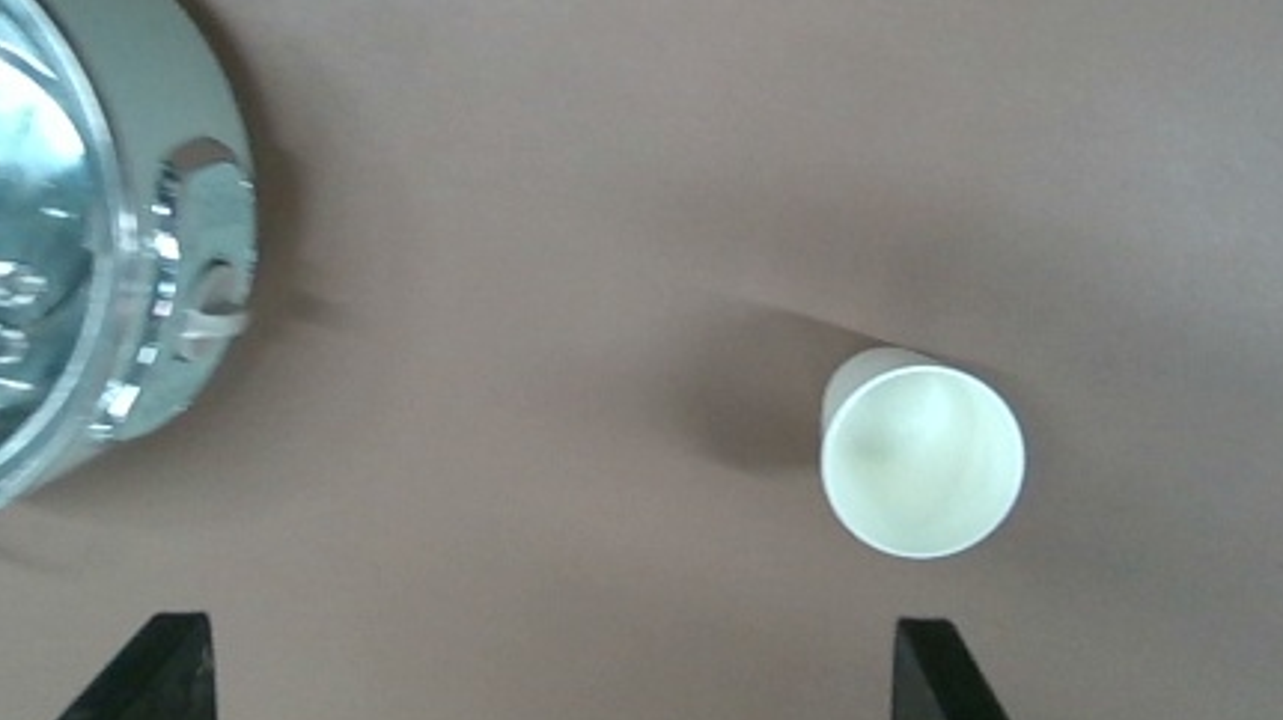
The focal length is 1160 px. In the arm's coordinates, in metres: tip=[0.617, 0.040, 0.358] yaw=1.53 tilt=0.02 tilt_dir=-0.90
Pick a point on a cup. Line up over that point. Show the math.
Cup: at (924, 453)
Where the gripper would land: (616, 301)
Offset right in the picture ~ 0.125 m
Offset up in the picture ~ -0.057 m
Picture right, in the arm's axes = (cos(yaw), sin(yaw)) = (cos(1.53), sin(1.53)) = (0.041, 0.999)
Picture up, in the arm's axes = (-sin(yaw), cos(yaw)) = (-0.999, 0.041)
Move = offset right * picture right + offset up * picture up = 0.125 * (0.041, 0.999) + (-0.057) * (-0.999, 0.041) = (0.062, 0.123) m
New position = tip + move = (0.617, 0.040) + (0.062, 0.123) = (0.679, 0.163) m
Distance to move = sqrt(0.062**2 + 0.123**2) = 0.138 m
Lined up to begin with (within 0.02 m)? 0.138 >= 0.02, so no
